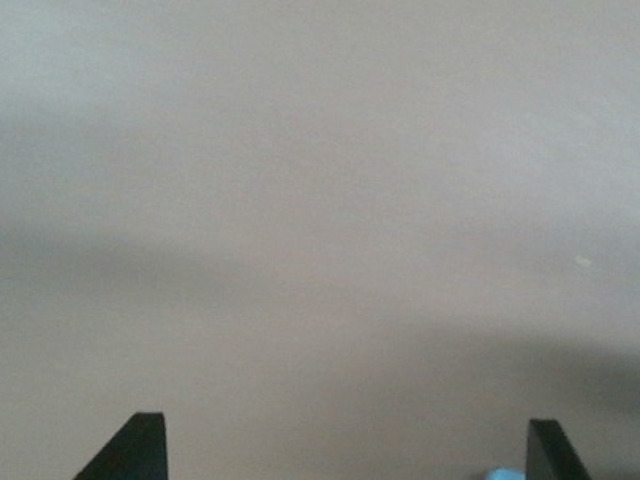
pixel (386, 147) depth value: 39.4 centimeters.
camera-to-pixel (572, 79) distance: 38.4 centimeters.
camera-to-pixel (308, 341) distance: 41.3 centimeters.
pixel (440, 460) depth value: 42.3 centimeters.
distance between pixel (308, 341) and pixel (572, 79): 24.6 centimeters.
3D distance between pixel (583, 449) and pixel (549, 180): 19.3 centimeters.
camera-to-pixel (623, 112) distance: 38.6 centimeters.
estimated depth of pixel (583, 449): 41.9 centimeters.
